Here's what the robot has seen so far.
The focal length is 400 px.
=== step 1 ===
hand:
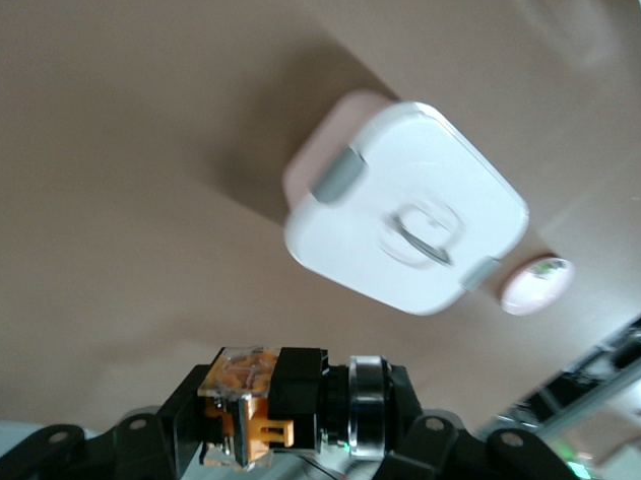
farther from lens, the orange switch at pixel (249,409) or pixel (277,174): pixel (277,174)
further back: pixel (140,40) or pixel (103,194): pixel (103,194)
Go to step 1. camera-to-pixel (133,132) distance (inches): 19.0
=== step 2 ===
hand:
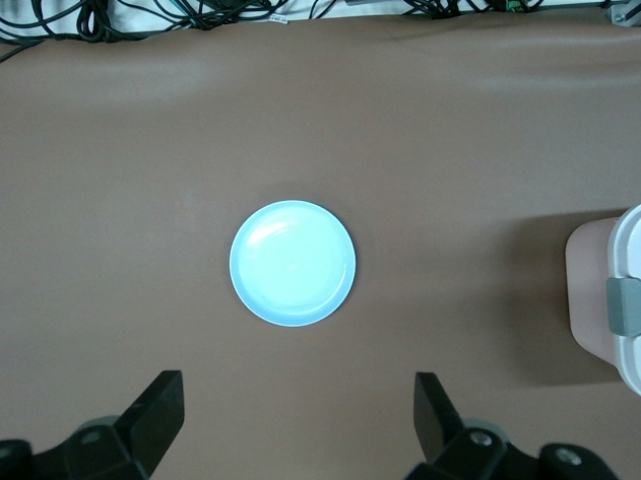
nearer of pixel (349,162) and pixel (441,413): pixel (441,413)
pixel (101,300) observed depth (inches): 23.8
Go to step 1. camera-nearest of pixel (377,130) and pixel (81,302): pixel (377,130)
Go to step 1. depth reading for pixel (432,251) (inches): 21.4
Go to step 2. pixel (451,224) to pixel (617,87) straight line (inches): 12.6
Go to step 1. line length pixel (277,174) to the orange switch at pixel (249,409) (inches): 18.8
